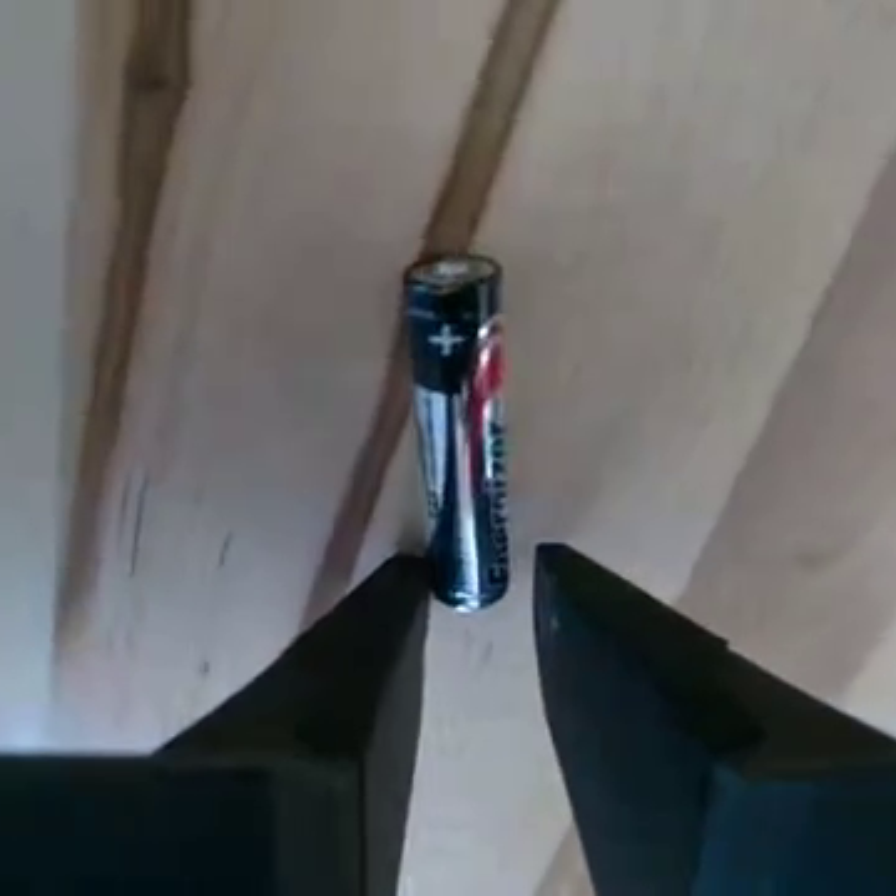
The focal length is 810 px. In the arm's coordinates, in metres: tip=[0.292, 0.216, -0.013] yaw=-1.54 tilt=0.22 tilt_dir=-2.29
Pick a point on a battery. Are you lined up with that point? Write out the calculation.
Battery: pixel (454, 429)
Where the gripper would land: (489, 588)
Error right in the image ~ -0.007 m
Error up in the image ~ 0.028 m
Image right, in the arm's axes = (cos(yaw), sin(yaw)) = (cos(-1.54), sin(-1.54)) = (0.031, -1.000)
Image up, in the arm's axes = (-sin(yaw), cos(yaw)) = (1.000, 0.031)
Move = error right * image right + error up * image up = -0.007 * (0.031, -1.000) + 0.028 * (1.000, 0.031) = (0.028, 0.008) m
New position = tip + move = (0.292, 0.216) + (0.028, 0.008) = (0.320, 0.224) m
Distance to move = sqrt(0.028**2 + 0.008**2) = 0.029 m
Lined up (within 0.02 m)? 0.029 >= 0.02, so no
